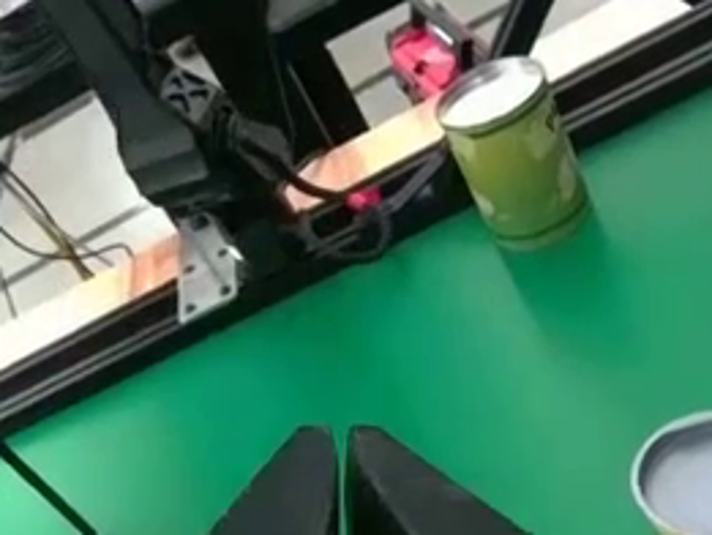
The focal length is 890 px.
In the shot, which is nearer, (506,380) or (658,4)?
(506,380)

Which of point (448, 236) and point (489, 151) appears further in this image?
point (448, 236)

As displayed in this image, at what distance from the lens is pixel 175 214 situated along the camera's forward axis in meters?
0.650

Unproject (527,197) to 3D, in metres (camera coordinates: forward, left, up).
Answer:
(0.540, -0.100, 0.041)

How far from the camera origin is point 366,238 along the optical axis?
0.629 m

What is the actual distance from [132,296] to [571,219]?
14.03 inches

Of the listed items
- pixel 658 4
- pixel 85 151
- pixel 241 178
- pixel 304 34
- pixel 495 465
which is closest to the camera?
pixel 495 465

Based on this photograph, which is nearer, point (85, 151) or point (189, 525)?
point (189, 525)

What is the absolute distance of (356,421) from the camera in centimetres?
51.3

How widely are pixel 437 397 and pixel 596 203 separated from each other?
16.6 centimetres

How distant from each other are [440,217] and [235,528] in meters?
0.560

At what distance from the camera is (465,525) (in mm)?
77

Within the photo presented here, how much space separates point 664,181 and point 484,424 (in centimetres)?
19.8

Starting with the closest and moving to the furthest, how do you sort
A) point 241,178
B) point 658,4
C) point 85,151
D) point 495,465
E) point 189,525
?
point 495,465 → point 189,525 → point 241,178 → point 658,4 → point 85,151

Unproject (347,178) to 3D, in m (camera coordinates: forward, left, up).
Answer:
(0.717, 0.009, 0.071)

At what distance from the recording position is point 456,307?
551mm

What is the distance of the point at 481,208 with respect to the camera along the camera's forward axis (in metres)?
0.567

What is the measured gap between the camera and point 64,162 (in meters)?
3.259

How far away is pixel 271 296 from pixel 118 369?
13.0 centimetres

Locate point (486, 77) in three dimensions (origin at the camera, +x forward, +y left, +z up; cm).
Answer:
(54.5, -7.6, 11.3)

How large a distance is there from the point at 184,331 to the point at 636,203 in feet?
1.051

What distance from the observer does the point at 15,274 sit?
279.5 cm

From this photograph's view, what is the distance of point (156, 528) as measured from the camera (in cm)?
51.5
